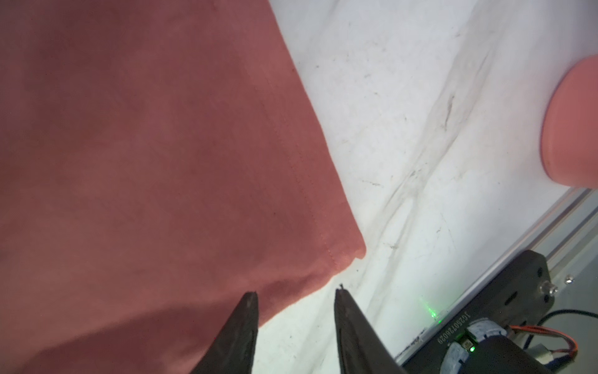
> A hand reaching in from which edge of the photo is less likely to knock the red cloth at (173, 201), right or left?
right
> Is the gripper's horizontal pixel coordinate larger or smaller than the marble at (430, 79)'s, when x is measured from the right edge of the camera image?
larger
